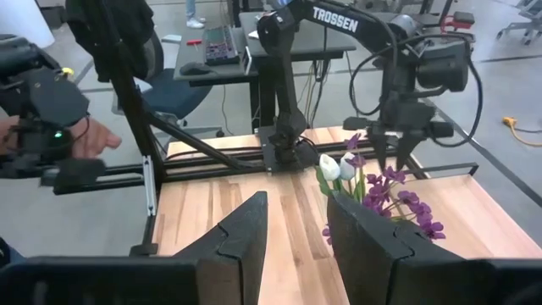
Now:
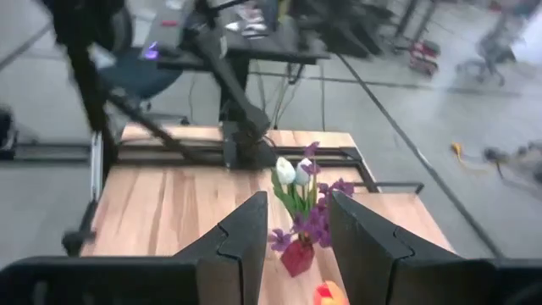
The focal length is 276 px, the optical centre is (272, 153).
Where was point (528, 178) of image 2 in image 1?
out of view
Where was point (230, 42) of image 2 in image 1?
[254, 50]
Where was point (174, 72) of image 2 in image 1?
[205, 87]
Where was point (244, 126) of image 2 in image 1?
[279, 129]
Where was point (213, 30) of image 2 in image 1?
[236, 42]
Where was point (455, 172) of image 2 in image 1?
[510, 148]
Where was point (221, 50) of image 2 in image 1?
[247, 59]
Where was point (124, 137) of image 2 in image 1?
[169, 154]
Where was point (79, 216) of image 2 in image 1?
[141, 231]
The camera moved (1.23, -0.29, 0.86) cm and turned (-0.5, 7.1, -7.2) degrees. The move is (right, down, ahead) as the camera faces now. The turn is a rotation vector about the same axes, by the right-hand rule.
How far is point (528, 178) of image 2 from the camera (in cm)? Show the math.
In image 1: out of view, so can't triangulate
Estimated depth ~ 253.1 cm
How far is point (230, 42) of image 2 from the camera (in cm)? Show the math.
In image 1: (254, 50)
Lens distortion: small
Without the rotation = (254, 50) rotated by (0.5, -7.1, 7.2) degrees = (233, 42)
Shift in x = 233 - 230 = 3 px, too small to triangulate
Estimated depth ~ 108.8 cm
